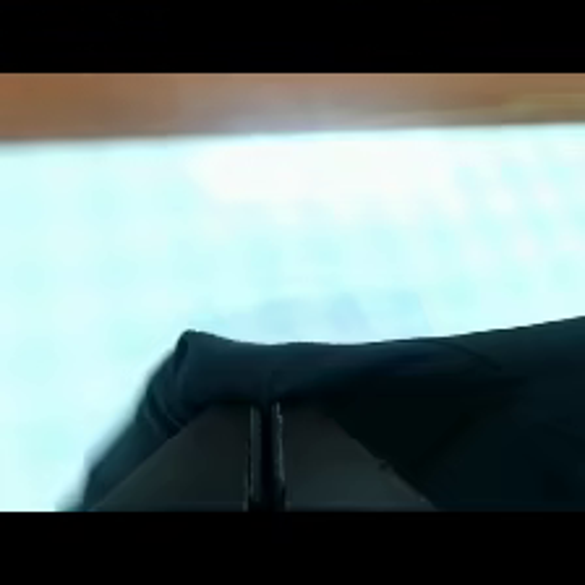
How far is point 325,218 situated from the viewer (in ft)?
2.245

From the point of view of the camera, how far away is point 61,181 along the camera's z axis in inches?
24.25

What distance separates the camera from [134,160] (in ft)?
2.134

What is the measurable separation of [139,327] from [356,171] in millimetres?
317

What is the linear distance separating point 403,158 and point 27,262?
44.4cm

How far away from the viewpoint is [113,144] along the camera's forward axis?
0.649m

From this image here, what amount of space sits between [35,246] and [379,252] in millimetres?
354

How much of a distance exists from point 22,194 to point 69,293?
4.39 inches

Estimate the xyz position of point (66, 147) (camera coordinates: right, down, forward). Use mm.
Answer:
(-207, -157, 632)

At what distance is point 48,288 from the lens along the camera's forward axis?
570mm

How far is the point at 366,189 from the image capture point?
71.9 cm

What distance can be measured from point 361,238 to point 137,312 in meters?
0.259

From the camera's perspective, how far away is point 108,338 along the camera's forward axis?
1.849 feet

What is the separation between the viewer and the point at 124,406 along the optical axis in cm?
54.2

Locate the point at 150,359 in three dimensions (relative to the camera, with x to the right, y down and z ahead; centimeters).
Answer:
(-11.0, 5.1, 56.7)

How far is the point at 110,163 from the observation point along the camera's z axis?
0.640m

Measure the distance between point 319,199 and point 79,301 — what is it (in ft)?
0.923

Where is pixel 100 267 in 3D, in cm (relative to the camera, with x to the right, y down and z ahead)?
(-16.2, -3.3, 59.3)
